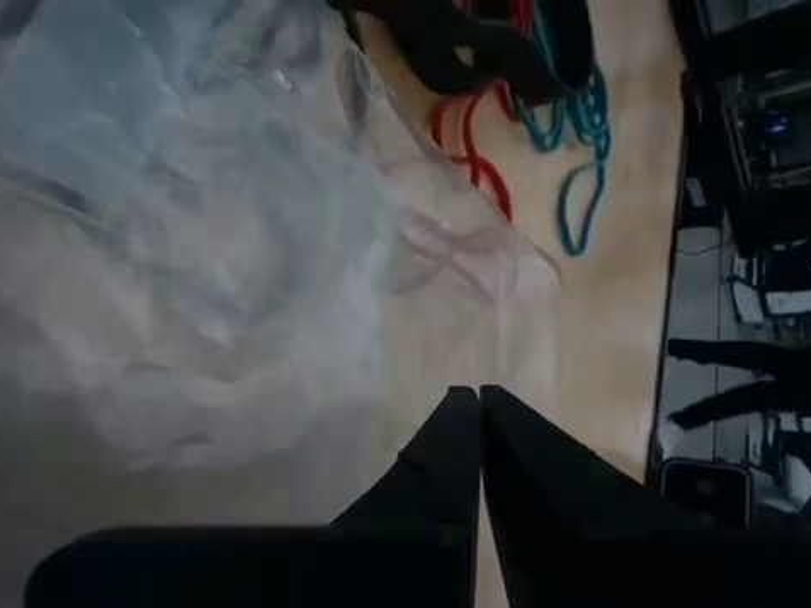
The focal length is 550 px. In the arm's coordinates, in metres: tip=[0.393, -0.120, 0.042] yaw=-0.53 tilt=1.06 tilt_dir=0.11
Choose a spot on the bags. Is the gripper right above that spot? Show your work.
Bags: at (136, 255)
Spot straight below the gripper: (337, 409)
Error right in the picture ≈ -0.050 m
Error up in the picture ≈ 0.026 m
Picture right, in the arm's axes = (cos(yaw), sin(yaw)) = (cos(-0.53), sin(-0.53)) = (0.863, -0.506)
Picture up, in the arm's axes = (-sin(yaw), cos(yaw)) = (0.506, 0.863)
Move = error right × picture right + error up × picture up = -0.050 × (0.863, -0.506) + 0.026 × (0.506, 0.863) = (-0.030, 0.048) m
New position = tip + move = (0.393, -0.120) + (-0.030, 0.048) = (0.363, -0.072) m
Distance to move = √((-0.030)² + 0.048²) = 0.057 m
Lined up (within 0.02 m)? 0.057 ≥ 0.02, so no
